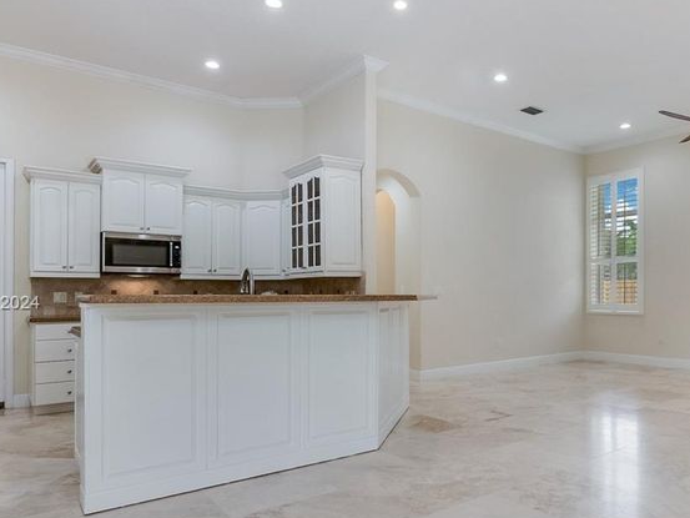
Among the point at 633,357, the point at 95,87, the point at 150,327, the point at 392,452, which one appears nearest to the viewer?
the point at 150,327

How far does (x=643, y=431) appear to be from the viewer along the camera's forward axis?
3812 mm

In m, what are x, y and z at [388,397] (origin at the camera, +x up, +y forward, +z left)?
(-1.12, 4.21, -0.38)

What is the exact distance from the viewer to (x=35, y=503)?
10.2 ft

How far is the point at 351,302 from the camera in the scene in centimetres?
355

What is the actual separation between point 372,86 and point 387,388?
3289 mm

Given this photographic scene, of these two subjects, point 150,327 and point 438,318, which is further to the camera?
point 438,318

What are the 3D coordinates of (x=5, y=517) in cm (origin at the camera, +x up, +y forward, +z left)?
(-131, 295, 165)

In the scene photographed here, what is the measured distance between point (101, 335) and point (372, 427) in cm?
180

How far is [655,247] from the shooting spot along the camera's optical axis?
740 centimetres

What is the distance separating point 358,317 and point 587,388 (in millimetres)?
3541

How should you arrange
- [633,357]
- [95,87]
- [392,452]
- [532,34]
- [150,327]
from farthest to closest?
[633,357] → [95,87] → [532,34] → [392,452] → [150,327]

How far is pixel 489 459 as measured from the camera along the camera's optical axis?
133 inches

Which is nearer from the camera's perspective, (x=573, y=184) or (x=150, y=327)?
(x=150, y=327)

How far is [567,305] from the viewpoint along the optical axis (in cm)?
820

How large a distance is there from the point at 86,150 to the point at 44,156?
38cm

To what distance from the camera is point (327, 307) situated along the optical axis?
355 cm

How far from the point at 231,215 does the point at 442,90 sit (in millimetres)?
2913

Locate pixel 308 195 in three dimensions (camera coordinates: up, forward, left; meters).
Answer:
(0.65, 5.93, 0.31)

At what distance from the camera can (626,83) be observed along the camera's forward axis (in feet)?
19.0

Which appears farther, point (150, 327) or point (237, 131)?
point (237, 131)

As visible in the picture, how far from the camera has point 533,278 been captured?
25.6ft

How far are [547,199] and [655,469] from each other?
18.8ft
